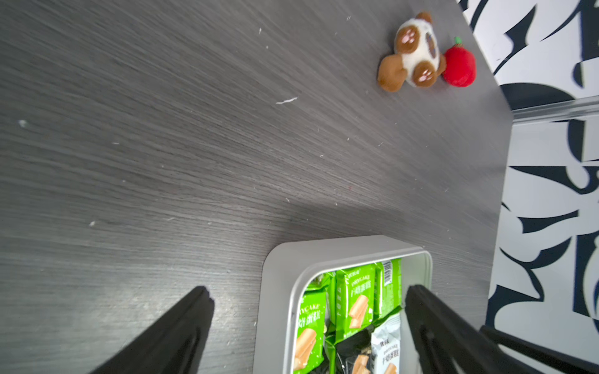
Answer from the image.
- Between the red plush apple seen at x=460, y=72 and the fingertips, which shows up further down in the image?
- The fingertips are further down in the image.
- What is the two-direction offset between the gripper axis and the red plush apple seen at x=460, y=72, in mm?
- To line the gripper up with the red plush apple seen at x=460, y=72 in its own frame, it should move 257 mm right and 84 mm up.
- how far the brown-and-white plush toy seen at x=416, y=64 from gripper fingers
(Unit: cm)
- The brown-and-white plush toy seen at x=416, y=64 is 28.7 cm away.
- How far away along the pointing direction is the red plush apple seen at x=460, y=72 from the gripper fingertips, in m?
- Around 0.314 m to go.
